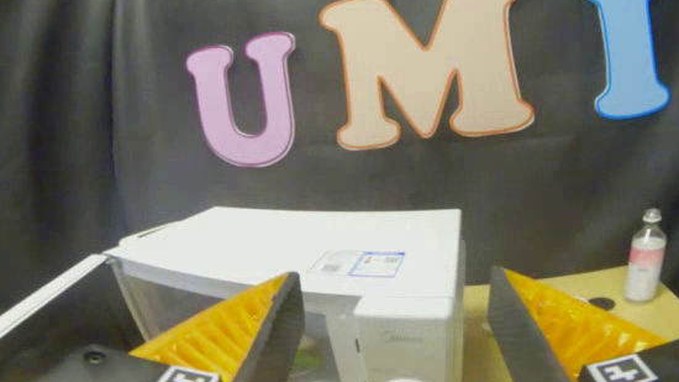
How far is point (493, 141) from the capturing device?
0.726m

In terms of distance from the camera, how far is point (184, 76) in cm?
89.9

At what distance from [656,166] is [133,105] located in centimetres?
125.0

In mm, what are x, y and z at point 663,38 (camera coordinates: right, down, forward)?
(638, -303, 541)

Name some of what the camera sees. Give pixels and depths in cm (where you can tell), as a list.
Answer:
- door (27, 305)
- bottle (646, 257): 51.2 cm
- microwave (348, 275): 39.4 cm
- food (316, 364): 51.8 cm

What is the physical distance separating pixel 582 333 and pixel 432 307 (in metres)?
0.230

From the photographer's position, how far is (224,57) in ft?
2.799

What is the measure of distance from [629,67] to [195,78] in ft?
3.160

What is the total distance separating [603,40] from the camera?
23.50 inches

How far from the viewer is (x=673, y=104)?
570 mm

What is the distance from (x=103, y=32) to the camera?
940mm

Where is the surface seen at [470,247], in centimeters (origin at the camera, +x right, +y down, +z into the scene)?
(26.4, 14.1, 78.9)

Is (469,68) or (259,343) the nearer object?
(259,343)

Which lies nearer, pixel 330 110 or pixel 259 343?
pixel 259 343

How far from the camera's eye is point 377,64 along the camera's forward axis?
0.769 meters

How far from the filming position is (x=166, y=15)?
2.959ft

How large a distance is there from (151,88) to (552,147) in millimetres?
981

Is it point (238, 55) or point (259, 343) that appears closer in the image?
point (259, 343)
